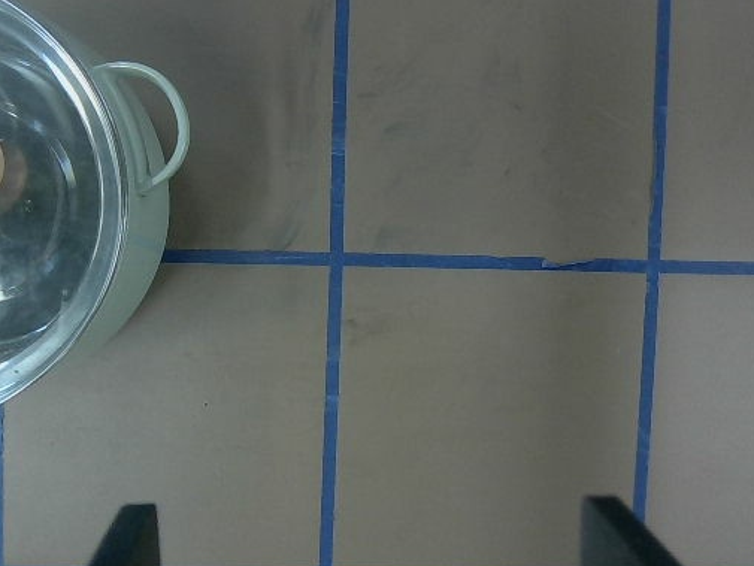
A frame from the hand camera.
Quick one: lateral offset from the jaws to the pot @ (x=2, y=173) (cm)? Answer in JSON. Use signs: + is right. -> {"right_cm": -20}
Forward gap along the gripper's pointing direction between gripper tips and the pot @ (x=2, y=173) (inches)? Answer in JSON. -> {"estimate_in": 11}
